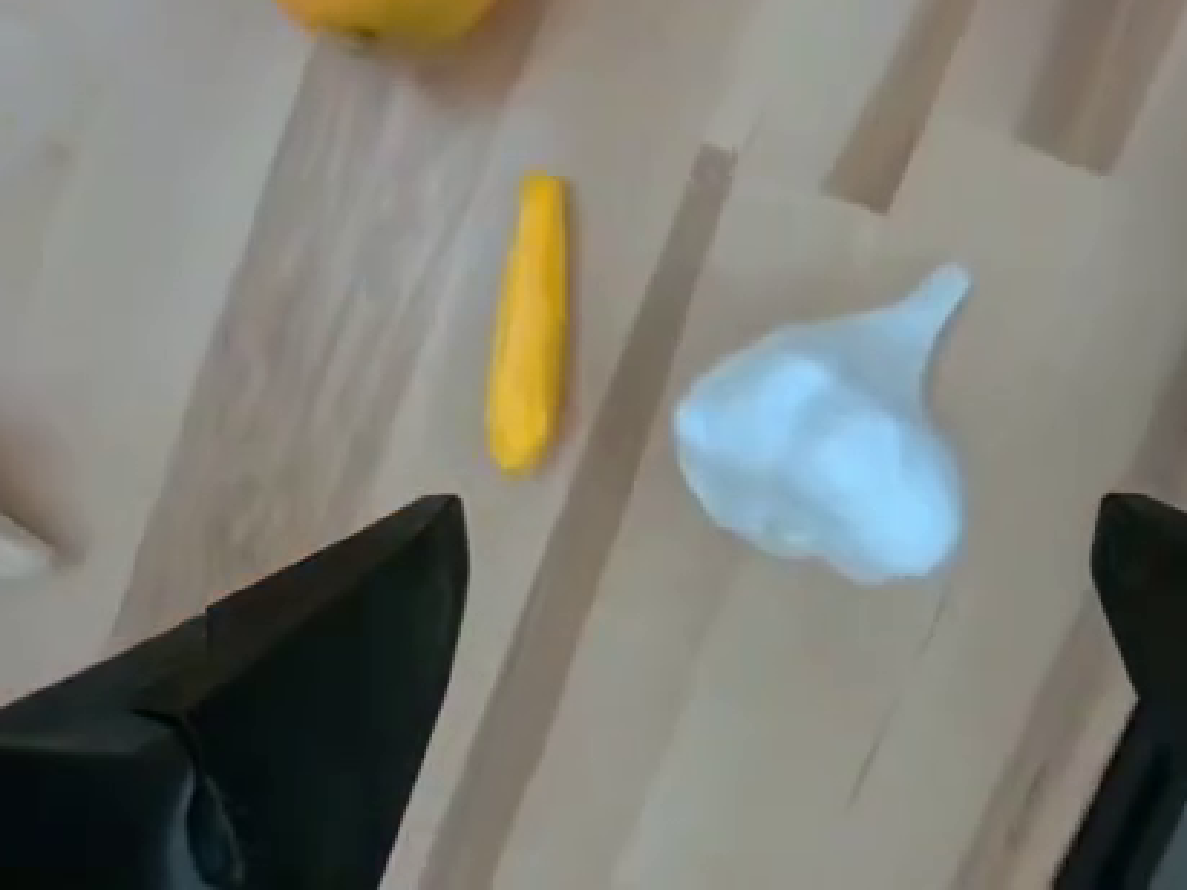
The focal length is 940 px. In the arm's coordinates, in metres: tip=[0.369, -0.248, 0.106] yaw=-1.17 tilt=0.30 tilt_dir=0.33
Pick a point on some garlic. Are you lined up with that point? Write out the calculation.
Garlic: at (828, 447)
Spot straight below the gripper: (744, 470)
Error right in the image ≈ 0.013 m
Error up in the image ≈ 0.005 m
Image right, in the arm's axes = (cos(yaw), sin(yaw)) = (cos(-1.17), sin(-1.17)) = (0.390, -0.921)
Image up, in the arm's axes = (-sin(yaw), cos(yaw)) = (0.921, 0.390)
Move = error right * image right + error up * image up = 0.013 * (0.390, -0.921) + 0.005 * (0.921, 0.390) = (0.010, -0.010) m
Target = tip + move = (0.369, -0.248) + (0.010, -0.010) = (0.379, -0.258) m
Length of the move = sqrt(0.010^2 + (-0.010)^2) = 0.014 m
Lined up (within 0.02 m)? 0.014 < 0.02, so yes
